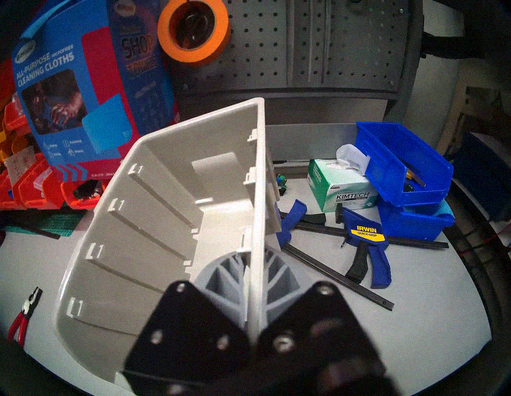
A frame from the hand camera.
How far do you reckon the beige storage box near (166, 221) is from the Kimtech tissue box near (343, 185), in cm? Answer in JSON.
{"value_cm": 31.8}

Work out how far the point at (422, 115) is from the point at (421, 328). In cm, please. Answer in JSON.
{"value_cm": 59.9}

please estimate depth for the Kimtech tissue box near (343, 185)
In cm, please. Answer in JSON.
{"value_cm": 36.6}

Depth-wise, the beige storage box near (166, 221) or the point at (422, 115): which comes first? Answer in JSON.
{"value": "beige storage box near (166, 221)"}

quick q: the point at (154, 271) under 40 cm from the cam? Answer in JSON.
{"value": true}

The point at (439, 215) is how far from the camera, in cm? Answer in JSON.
{"value_cm": 29.6}

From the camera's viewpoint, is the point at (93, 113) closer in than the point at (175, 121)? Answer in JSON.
{"value": true}

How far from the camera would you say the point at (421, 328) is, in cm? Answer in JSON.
{"value_cm": 21.7}

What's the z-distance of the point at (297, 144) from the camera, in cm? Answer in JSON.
{"value_cm": 41.2}

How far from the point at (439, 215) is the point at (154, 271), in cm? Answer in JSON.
{"value_cm": 44.9}

